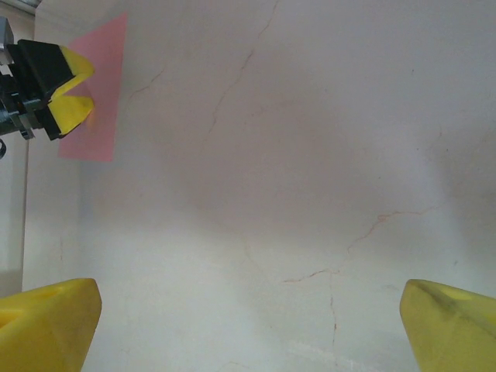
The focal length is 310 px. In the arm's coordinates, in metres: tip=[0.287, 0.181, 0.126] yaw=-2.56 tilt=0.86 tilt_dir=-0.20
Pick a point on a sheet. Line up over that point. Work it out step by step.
Sheet: at (105, 93)
Going straight down, the gripper lands at: (371, 256)
Gap right in the image: about -0.350 m
Gap up in the image: about 0.193 m
Image right, in the arm's axes = (cos(yaw), sin(yaw)) = (cos(-2.56), sin(-2.56)) = (-0.836, -0.549)
Image up, in the arm's axes = (-sin(yaw), cos(yaw)) = (0.549, -0.836)
Move = gap right * image right + gap up * image up = -0.350 * (-0.836, -0.549) + 0.193 * (0.549, -0.836) = (0.399, 0.031) m
New position = tip + move = (0.287, 0.181) + (0.399, 0.031) = (0.686, 0.212) m
Length of the move = sqrt(0.399^2 + 0.031^2) = 0.400 m
Lined up before moving (within 0.02 m)? 0.400 >= 0.02, so no
